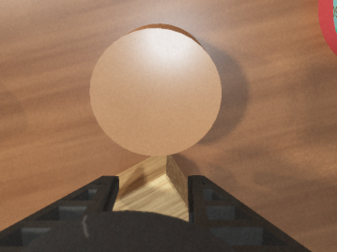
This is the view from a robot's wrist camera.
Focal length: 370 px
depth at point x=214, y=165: 16.9 cm.
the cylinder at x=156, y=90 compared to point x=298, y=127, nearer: The cylinder at x=156, y=90.
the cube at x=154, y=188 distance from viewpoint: 14.3 cm.
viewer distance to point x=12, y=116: 16.3 cm.
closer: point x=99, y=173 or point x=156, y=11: Point x=156, y=11.
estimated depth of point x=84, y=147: 16.7 cm.
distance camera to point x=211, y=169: 17.0 cm.
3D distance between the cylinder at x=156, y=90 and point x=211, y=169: 6.1 cm.
